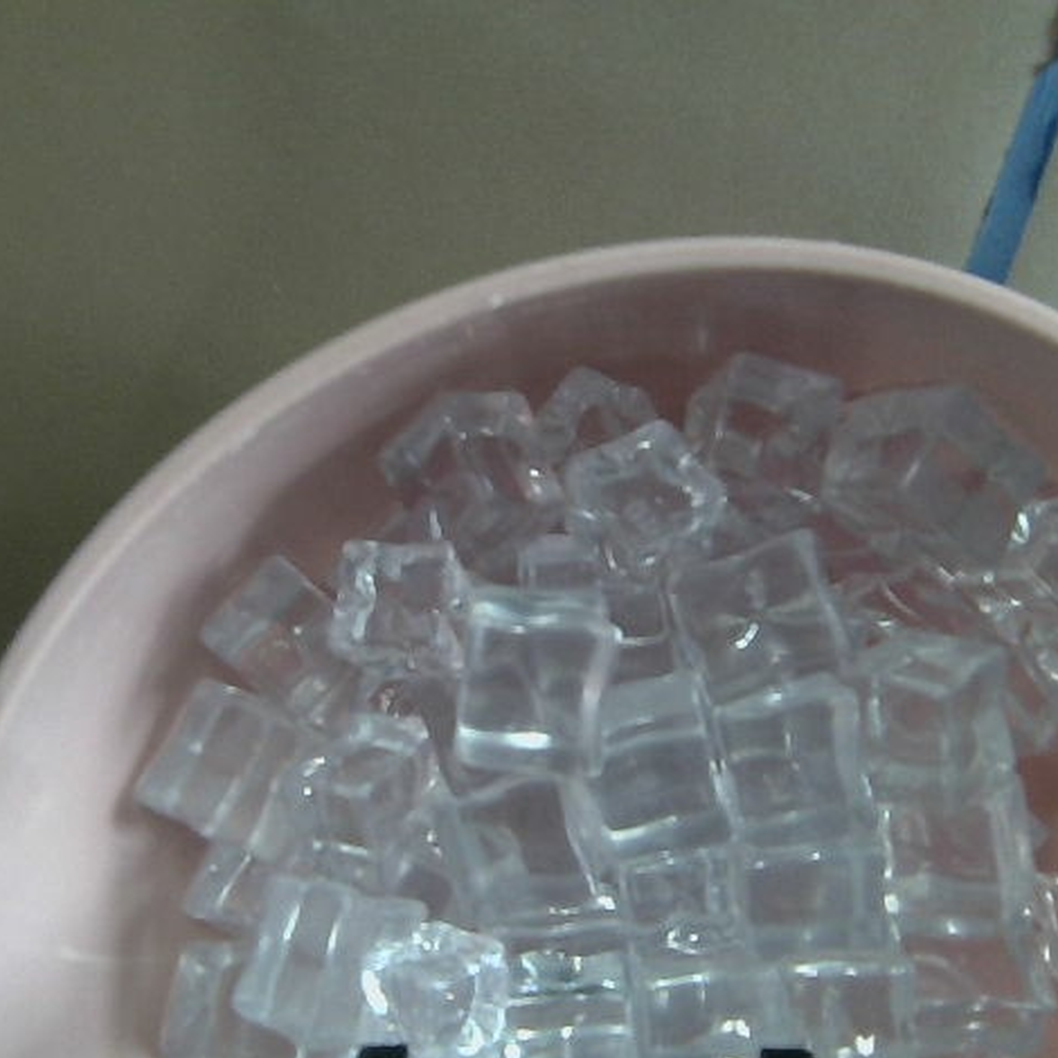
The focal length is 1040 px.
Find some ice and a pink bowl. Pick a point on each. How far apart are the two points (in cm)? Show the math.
Ice: pixel (644, 500), depth: about 16.5 cm
Pink bowl: pixel (50, 928), depth: about 15.4 cm
Offset across the image: about 11.0 cm
Depth offset = 16.5 - 15.4 = 1.1 cm
Total distance = sqrt(offset across the image^2 + depth offset^2) = sqrt(11.0^2 + 1.1^2) = 11.1 cm
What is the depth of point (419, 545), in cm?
16.5
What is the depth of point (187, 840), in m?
0.188
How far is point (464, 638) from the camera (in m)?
0.160
